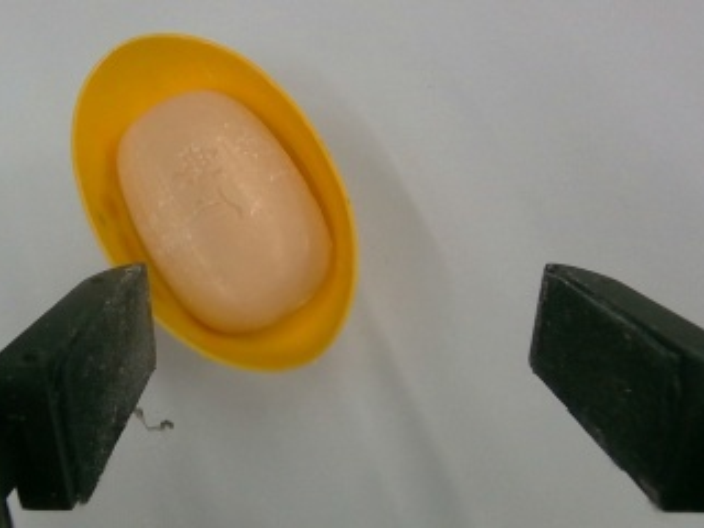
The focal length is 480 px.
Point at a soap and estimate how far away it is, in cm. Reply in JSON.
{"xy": [221, 207], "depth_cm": 15.1}
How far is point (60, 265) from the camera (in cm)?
20.4
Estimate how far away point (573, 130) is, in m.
0.20
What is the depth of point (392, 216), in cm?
19.9
